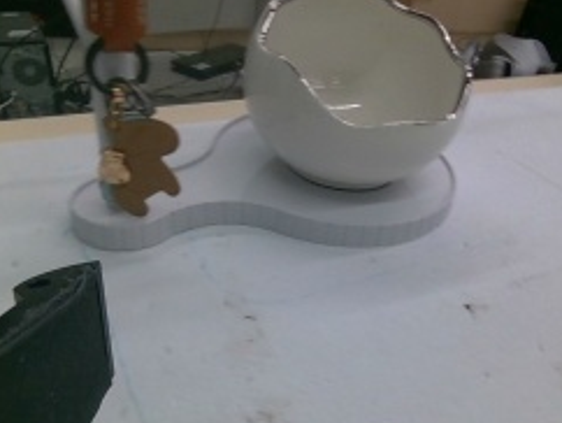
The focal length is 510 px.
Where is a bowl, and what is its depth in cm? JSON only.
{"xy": [356, 66], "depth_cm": 35.3}
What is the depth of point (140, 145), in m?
0.238
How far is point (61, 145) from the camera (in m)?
0.347
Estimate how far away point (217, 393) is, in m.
0.207
